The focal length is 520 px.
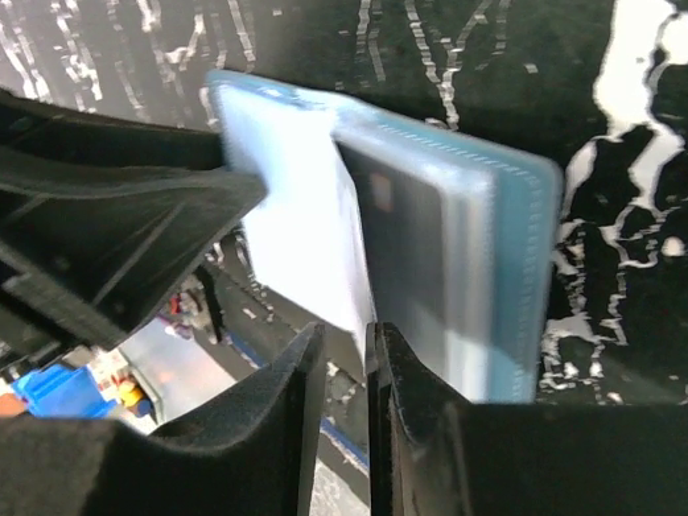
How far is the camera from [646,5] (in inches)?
3.68

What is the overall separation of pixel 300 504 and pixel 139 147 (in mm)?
160

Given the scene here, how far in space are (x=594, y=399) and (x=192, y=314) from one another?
12.31 inches

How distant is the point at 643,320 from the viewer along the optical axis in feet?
0.405

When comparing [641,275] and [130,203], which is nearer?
[641,275]

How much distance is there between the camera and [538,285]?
0.138 metres

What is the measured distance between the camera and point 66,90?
1.214ft

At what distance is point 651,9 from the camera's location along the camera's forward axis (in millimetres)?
93

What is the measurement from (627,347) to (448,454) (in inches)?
4.38

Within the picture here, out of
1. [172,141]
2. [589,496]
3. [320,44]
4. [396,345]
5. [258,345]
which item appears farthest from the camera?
[258,345]

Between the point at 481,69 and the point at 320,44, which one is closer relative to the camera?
the point at 481,69

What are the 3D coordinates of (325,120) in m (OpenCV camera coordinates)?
(-0.006, -0.044, 0.168)

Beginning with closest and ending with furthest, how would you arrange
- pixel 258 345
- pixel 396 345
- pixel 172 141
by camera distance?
pixel 396 345 → pixel 172 141 → pixel 258 345

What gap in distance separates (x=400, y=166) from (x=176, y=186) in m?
0.085

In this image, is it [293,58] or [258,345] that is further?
[258,345]

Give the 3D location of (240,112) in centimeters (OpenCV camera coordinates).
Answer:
(-3.9, -5.5, 20.1)

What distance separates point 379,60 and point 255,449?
0.120 m

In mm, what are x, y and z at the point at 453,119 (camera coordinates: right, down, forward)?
(29, -37, 138)

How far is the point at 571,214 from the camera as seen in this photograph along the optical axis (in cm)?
12.5

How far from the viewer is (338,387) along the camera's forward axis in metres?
0.283

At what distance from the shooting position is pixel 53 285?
6.54 inches

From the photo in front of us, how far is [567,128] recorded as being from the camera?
116mm

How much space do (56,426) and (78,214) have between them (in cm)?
15.4
